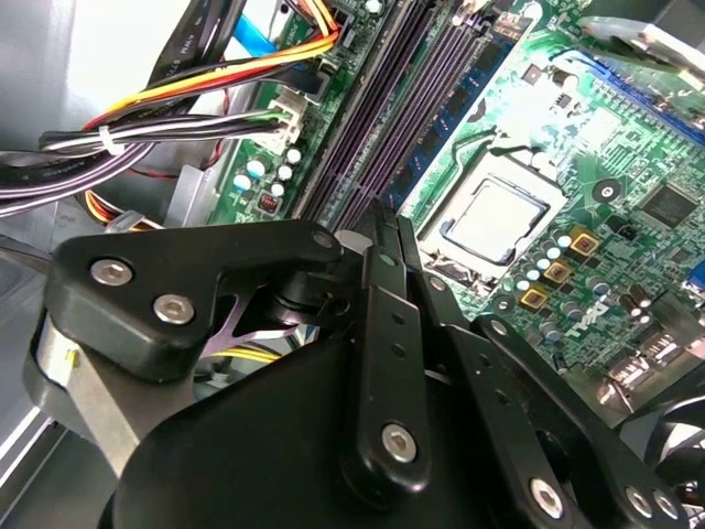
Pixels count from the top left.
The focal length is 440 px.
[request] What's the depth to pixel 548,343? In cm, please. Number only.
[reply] 24.7
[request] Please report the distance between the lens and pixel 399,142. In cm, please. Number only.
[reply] 18.8
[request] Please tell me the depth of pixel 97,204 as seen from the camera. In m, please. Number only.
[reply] 0.187
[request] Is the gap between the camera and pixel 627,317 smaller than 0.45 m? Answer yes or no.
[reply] yes
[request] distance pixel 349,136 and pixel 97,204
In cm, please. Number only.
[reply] 11.3
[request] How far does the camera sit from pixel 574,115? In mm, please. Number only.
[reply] 180
